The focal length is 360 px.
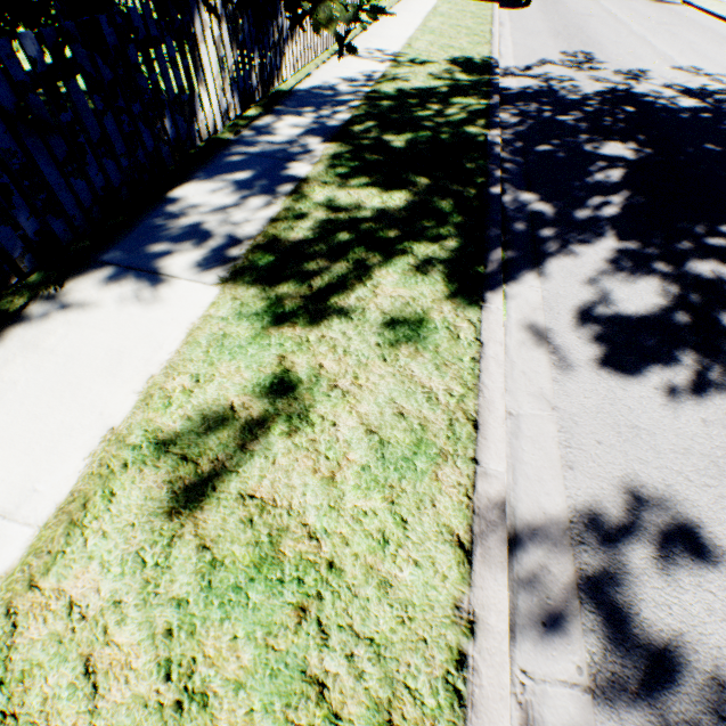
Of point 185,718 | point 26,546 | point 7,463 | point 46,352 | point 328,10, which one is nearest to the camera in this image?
point 185,718

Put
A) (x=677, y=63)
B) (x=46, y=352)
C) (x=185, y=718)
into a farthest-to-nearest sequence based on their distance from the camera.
(x=677, y=63), (x=46, y=352), (x=185, y=718)

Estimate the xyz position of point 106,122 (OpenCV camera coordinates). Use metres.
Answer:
(-2.21, -2.07, 3.14)

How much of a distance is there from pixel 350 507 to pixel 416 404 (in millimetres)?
720

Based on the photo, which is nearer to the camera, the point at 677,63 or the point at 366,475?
the point at 366,475

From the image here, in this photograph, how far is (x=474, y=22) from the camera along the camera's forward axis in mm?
10499

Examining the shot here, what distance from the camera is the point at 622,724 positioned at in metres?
1.43

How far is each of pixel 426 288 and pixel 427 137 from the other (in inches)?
123

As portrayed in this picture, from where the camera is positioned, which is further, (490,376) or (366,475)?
(490,376)

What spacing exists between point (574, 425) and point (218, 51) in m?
5.52

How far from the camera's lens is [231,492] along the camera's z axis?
5.88ft

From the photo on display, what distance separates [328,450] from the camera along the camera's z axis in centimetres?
196

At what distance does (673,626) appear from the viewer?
64.8 inches

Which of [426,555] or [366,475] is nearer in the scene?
[426,555]

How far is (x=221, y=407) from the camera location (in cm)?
209

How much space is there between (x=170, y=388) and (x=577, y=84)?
9374 mm

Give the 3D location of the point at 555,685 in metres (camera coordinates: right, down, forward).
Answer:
(0.79, 1.32, 1.50)

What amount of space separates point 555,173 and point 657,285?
2.18 metres

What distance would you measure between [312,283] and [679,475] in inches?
104

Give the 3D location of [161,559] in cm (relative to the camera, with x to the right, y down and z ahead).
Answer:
(-89, 86, 160)

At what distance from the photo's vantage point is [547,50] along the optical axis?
30.0ft

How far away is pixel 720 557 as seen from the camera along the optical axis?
184 cm

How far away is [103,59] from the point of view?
2995mm
